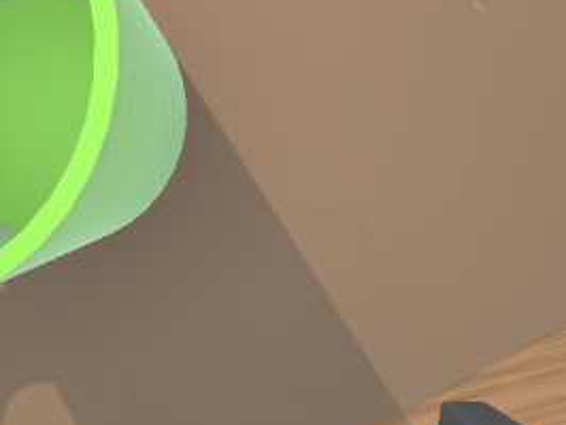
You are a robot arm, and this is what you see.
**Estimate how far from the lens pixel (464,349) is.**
Estimated at 167 millimeters.

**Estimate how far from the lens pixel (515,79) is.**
Estimated at 164 millimeters.

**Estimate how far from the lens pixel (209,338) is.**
Estimated at 163 millimeters.

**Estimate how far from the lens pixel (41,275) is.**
Estimated at 160 millimeters.

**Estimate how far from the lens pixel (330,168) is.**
Estimated at 163 millimeters.

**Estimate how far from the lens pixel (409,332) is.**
Estimated at 166 millimeters.

